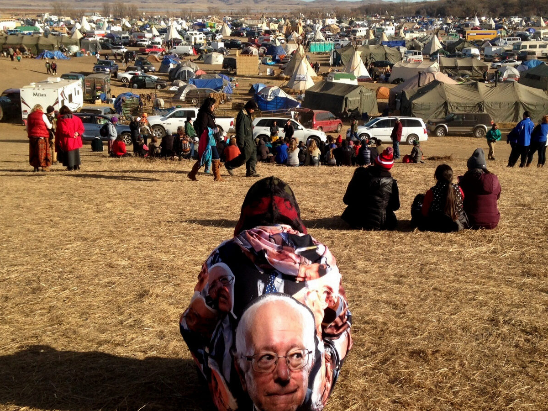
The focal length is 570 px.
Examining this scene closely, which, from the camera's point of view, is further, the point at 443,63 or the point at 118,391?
the point at 443,63

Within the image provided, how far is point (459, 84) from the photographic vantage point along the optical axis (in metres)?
32.4

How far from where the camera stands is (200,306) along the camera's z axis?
9.29ft

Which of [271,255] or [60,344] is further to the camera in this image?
[60,344]

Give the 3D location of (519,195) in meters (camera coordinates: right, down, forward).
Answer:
(4.13, -0.17, 9.33)

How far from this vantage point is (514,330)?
4400 mm

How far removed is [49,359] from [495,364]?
10.3ft

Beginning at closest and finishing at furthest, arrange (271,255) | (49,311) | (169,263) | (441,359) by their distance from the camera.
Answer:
(271,255) → (441,359) → (49,311) → (169,263)

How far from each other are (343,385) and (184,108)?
24.3 m

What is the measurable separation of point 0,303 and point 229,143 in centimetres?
741

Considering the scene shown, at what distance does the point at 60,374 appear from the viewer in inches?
153

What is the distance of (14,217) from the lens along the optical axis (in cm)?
809

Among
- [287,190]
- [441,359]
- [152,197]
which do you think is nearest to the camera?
[287,190]

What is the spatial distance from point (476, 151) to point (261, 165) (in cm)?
792

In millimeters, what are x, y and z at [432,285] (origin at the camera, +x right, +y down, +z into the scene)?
(1535, 771, 5413)

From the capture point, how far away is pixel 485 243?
6.64 m

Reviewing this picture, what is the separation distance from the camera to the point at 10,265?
605cm

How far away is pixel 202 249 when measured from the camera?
6.55 metres

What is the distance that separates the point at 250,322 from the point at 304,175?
10065 millimetres

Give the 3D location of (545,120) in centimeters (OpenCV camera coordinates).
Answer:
(643, -201, 1313)

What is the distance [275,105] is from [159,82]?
48.9ft

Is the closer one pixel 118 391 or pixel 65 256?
pixel 118 391

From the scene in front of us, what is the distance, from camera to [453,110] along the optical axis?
3035 centimetres
